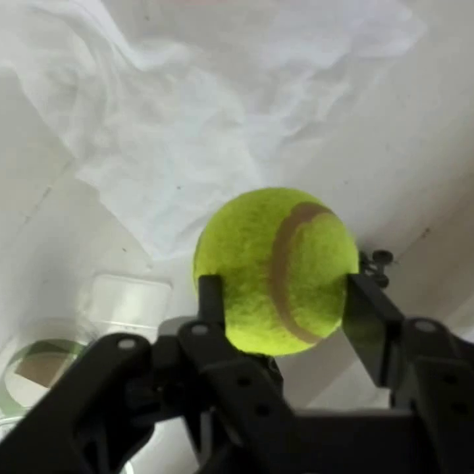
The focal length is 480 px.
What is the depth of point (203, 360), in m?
0.110
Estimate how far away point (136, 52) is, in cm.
25.1
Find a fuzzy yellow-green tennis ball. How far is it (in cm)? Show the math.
Position in the image: (276, 241)
Opposite edges: (237, 197), (320, 340)
Size in the image = sqrt((320 - 237)^2 + (340 - 197)^2) = 165 px
Real size ≈ 5.8 cm
Distance = focal length * real size / size in the image = 480 * 5.8 / 165 = 16.9 cm
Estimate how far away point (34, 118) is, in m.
0.266
